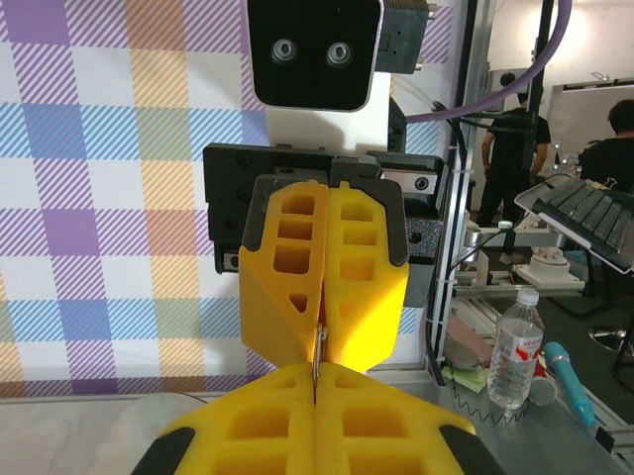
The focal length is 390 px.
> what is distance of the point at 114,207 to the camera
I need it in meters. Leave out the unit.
0.690
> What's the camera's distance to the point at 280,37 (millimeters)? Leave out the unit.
132
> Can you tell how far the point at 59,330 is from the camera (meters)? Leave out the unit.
0.749
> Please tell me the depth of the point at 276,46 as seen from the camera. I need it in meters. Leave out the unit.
0.134
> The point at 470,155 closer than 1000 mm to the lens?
Yep.
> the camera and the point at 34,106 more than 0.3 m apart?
Yep.
